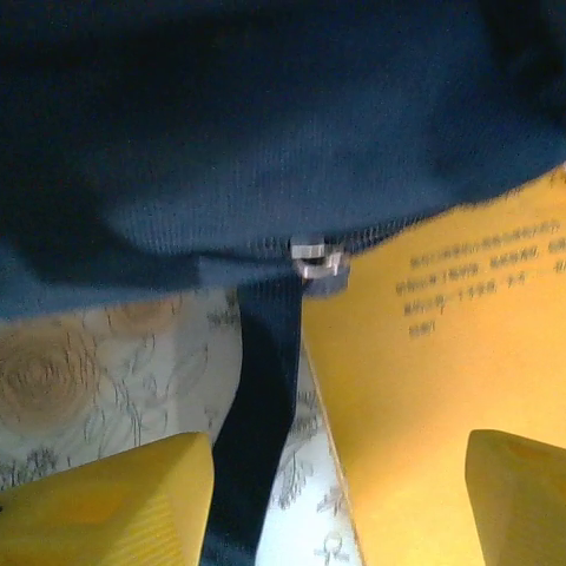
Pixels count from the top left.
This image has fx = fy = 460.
Input: If the gripper swept sideways toward the yellow book, which of its sides, left or right, would the gripper reach first, as seen from the camera?
Output: left
Input: For someone facing the lens head-on, which arm, left or right, would have to reach across their body to touch the yellow book?
Output: right
